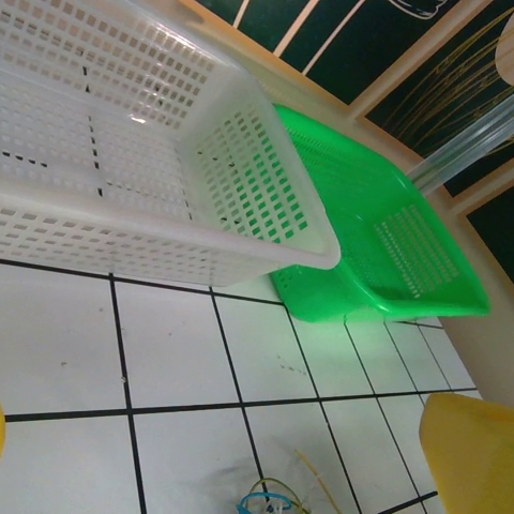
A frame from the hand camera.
Q: With the gripper at the image centre, which of its sides is less likely to bump the perforated white basket near <25, 225>, right or left?
A: right
Q: Where should a robot be, left or right of the perforated white basket near <25, 225>, to push it away from the side edge of the picture it's nearest?
A: left
